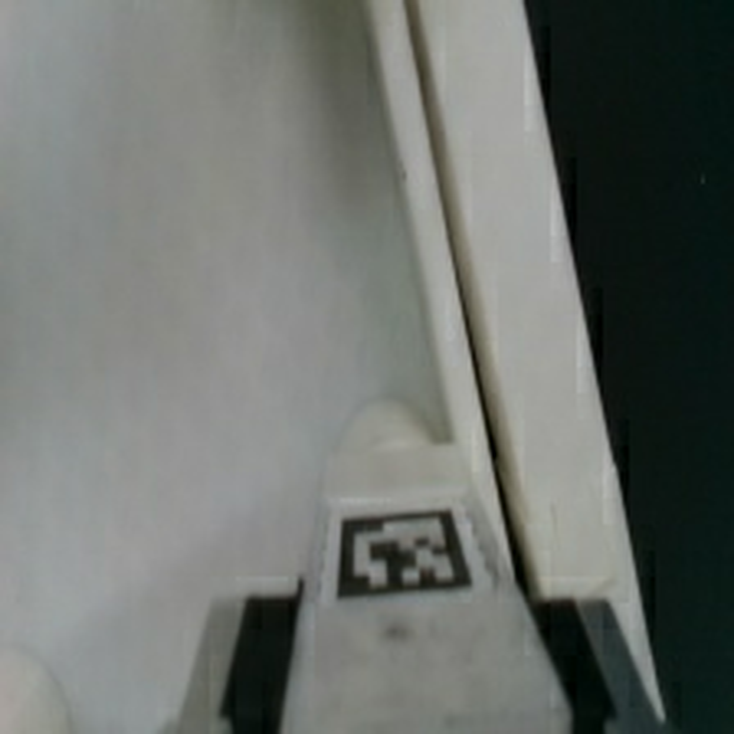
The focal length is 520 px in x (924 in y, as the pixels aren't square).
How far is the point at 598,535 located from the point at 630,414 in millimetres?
39

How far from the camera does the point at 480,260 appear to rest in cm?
11.1

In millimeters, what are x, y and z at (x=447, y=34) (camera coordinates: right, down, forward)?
(15, -38, 107)

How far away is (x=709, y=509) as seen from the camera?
5.89 inches

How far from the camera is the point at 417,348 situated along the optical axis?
14.0 centimetres

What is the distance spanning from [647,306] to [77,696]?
17.2 cm

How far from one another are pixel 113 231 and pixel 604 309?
0.437 ft

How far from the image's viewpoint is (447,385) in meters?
0.117

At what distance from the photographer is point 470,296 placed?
4.48 inches

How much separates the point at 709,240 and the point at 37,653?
0.651 ft

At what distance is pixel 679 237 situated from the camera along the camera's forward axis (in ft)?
0.466

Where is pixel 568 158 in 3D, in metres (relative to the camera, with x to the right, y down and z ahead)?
(0.053, -0.031, 0.140)

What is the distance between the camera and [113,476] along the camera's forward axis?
0.143 metres

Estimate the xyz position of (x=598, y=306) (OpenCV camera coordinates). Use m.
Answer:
(0.062, -0.009, 0.144)

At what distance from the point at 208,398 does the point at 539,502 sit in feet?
0.284

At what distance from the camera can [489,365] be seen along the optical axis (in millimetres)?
114

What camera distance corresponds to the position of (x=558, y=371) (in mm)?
113

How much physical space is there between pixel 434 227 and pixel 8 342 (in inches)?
4.54
